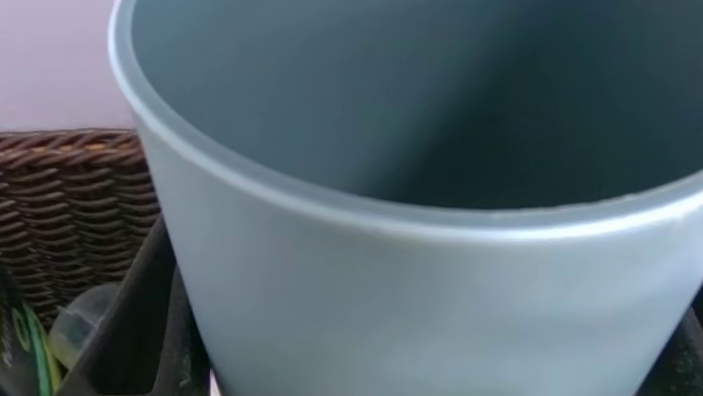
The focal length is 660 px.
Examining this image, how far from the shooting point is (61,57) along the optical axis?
0.251 m

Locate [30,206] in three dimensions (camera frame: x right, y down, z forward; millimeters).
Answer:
(-129, 4, 262)

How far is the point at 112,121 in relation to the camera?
0.274 metres

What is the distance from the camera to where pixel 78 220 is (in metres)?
0.271

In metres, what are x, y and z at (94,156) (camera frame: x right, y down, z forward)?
(-0.099, -0.016, 0.251)

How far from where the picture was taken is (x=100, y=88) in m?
0.263

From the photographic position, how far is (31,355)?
0.229 meters

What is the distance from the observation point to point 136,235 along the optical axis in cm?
27.9

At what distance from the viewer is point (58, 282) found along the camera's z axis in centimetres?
29.1

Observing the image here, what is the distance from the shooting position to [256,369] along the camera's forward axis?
0.076 m

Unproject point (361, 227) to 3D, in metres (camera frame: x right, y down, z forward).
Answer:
(0.001, 0.002, 0.050)

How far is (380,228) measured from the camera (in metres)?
0.049
